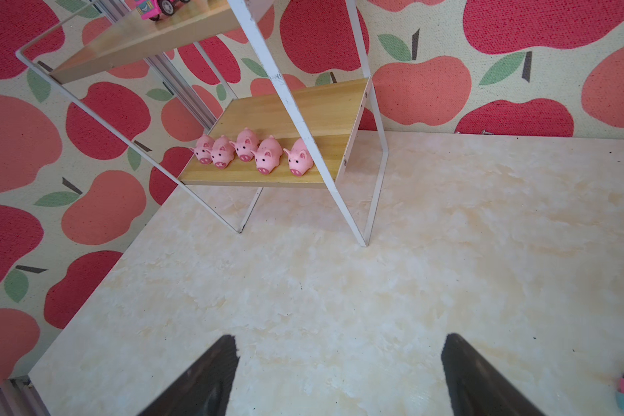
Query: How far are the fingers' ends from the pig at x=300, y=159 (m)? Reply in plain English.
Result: The pig at x=300, y=159 is 0.231 meters away.
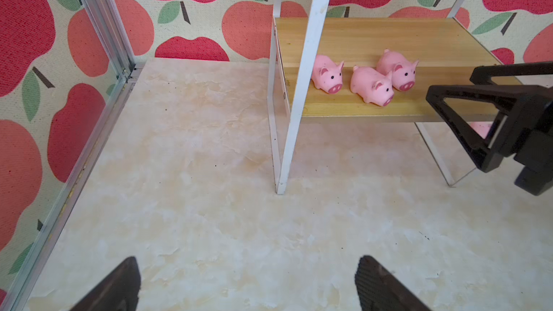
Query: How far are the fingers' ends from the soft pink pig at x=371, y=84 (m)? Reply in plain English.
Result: The soft pink pig at x=371, y=84 is 0.232 meters away.
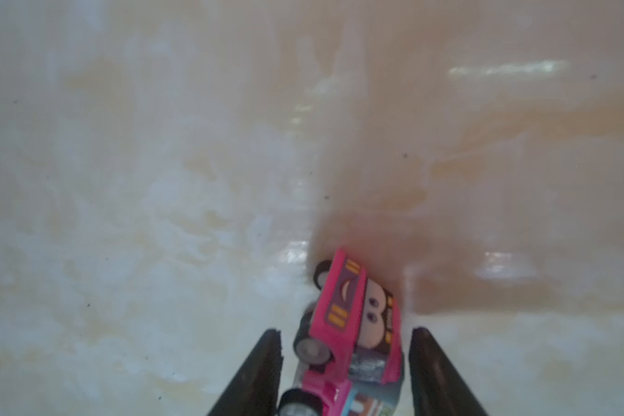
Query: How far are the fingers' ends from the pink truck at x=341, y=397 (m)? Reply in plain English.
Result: The pink truck is 0.013 meters away.
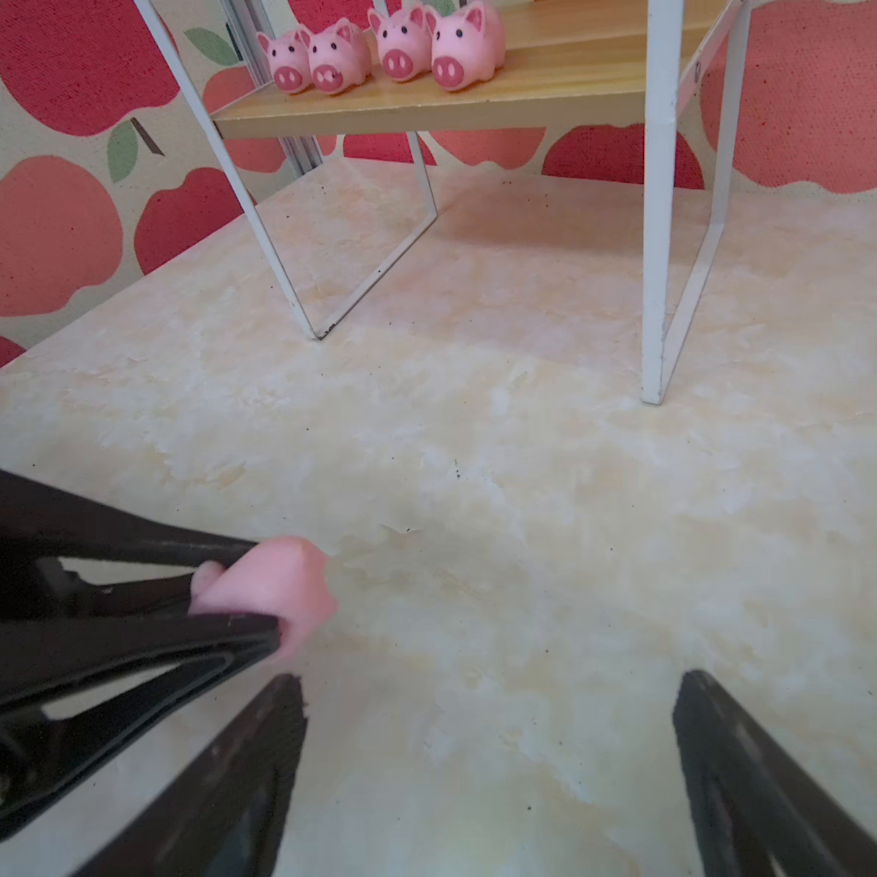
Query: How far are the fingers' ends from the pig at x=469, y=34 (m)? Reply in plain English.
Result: The pig at x=469, y=34 is 0.252 meters away.
